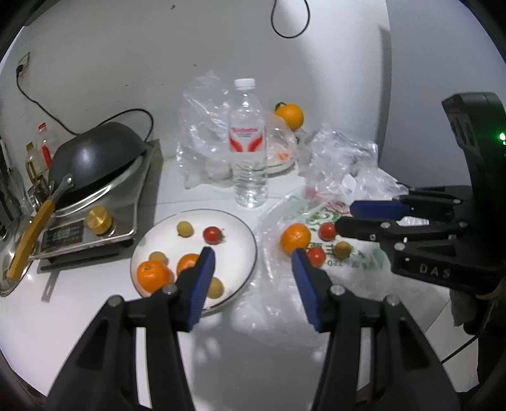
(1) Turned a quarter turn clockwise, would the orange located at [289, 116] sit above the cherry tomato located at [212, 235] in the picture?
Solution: no
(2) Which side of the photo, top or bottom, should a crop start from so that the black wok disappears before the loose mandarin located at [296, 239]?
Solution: top
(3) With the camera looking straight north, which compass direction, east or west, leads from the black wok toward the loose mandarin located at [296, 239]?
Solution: east
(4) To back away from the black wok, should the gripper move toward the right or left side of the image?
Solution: right
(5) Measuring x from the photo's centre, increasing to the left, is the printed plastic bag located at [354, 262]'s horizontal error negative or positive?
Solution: negative
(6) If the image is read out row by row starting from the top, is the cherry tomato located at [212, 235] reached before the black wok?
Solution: no
